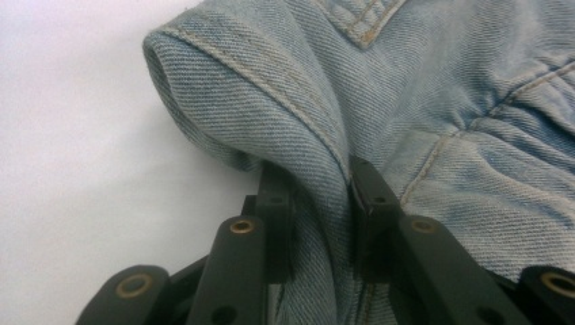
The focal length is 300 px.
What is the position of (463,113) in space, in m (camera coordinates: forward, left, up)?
(0.150, -0.090, 0.026)

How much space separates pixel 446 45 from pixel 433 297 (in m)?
0.149

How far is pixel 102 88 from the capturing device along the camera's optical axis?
13.3 centimetres

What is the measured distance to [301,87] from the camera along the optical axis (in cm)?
8.4

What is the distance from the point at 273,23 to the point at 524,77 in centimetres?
14.8

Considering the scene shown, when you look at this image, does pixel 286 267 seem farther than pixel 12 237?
No

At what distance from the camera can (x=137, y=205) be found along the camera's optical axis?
12.4 cm

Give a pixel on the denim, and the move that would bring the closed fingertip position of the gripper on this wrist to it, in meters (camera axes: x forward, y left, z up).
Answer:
(319,176), offset (-0.031, 0.001, 0.004)

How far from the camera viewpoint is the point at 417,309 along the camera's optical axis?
63mm

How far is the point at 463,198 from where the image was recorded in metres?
0.117

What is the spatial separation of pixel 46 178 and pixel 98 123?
29 millimetres

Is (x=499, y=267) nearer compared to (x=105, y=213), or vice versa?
(x=499, y=267)

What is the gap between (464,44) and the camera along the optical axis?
164 mm

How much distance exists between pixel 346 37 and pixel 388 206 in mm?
72

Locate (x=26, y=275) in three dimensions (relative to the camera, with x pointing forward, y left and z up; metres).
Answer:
(0.105, 0.093, -0.040)

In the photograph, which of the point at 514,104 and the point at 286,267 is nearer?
the point at 286,267

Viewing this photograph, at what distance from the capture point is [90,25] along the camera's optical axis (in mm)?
140

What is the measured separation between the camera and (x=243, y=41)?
8.0 cm
